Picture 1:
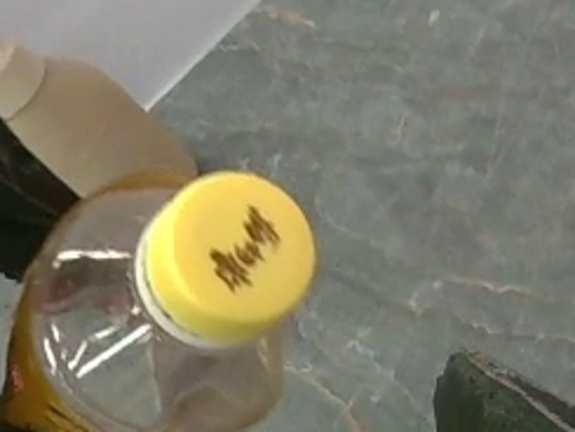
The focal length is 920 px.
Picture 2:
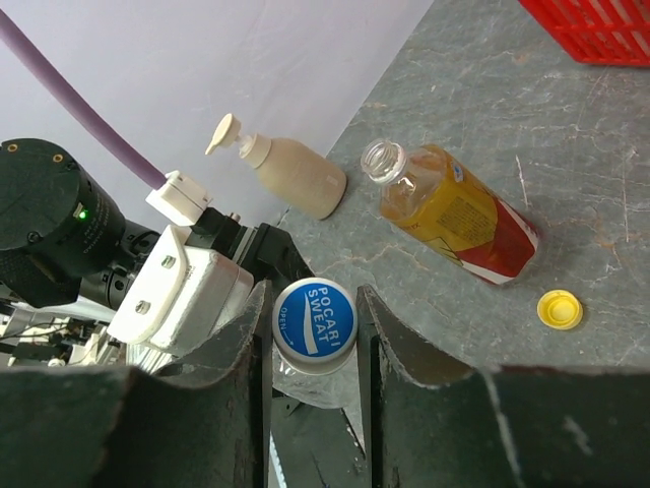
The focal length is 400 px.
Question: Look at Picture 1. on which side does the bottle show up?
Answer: Left.

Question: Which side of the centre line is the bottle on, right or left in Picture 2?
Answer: Right.

